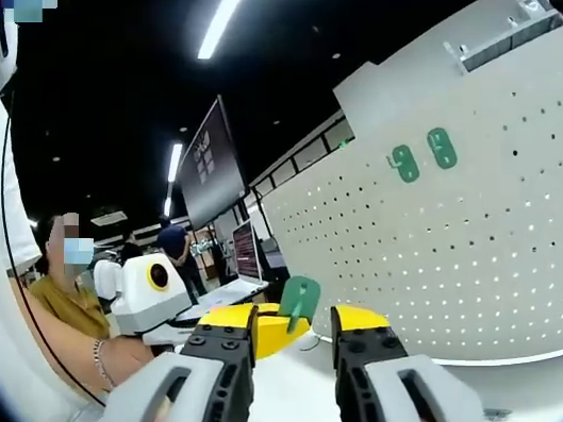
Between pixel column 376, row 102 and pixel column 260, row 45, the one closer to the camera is pixel column 260, row 45.
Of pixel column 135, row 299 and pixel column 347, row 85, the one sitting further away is pixel column 347, row 85.
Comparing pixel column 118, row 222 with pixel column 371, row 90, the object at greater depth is pixel column 118, row 222.
